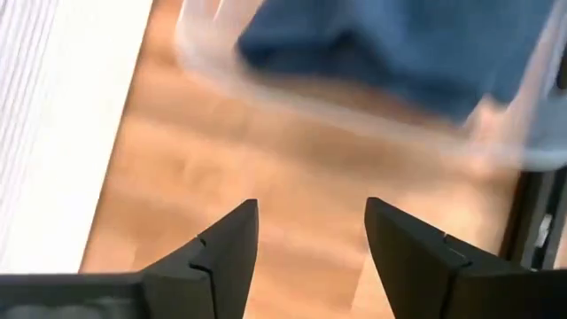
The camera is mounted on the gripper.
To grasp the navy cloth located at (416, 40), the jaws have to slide right.
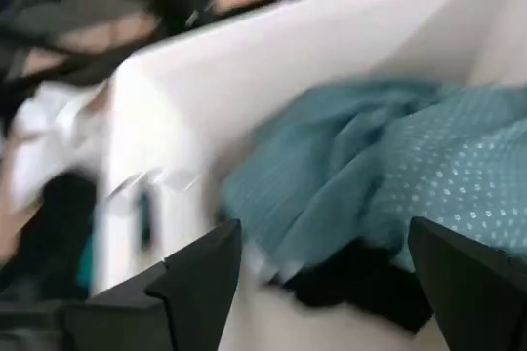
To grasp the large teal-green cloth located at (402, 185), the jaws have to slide right.
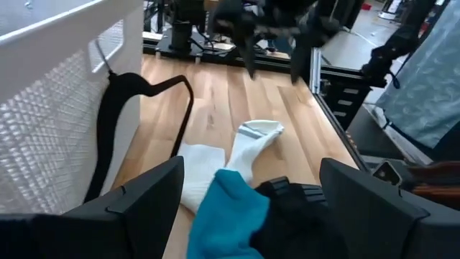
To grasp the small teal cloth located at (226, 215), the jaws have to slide left.
